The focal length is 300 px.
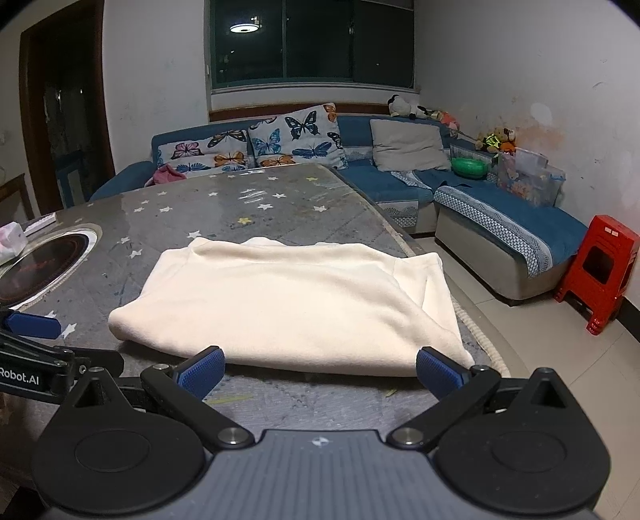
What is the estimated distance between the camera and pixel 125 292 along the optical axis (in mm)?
276

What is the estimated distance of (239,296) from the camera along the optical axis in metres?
0.233

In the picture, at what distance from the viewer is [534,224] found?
116.2 cm

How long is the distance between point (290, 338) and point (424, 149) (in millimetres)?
2180

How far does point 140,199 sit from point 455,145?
7.330ft

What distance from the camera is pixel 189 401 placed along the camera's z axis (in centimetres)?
6.9

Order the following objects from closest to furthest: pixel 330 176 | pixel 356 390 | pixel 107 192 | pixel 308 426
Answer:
pixel 308 426 → pixel 356 390 → pixel 330 176 → pixel 107 192

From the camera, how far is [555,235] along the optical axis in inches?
42.57

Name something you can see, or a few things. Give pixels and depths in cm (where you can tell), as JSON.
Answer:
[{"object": "red plastic stool", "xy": [600, 268]}, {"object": "blue corner sofa", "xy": [400, 188], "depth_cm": 158.5}]

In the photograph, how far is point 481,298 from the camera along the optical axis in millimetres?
1295

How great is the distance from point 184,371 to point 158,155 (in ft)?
6.617

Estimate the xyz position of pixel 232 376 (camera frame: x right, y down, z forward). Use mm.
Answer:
(-61, 69, 194)

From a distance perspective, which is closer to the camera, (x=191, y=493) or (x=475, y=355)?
(x=191, y=493)

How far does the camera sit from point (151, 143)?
171.7 centimetres

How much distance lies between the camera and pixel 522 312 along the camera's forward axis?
119.2 cm

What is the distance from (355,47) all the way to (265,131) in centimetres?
155.2

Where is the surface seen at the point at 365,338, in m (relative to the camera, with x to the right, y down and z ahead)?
(0.030, 0.040, 0.191)

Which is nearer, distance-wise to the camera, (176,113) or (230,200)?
(230,200)
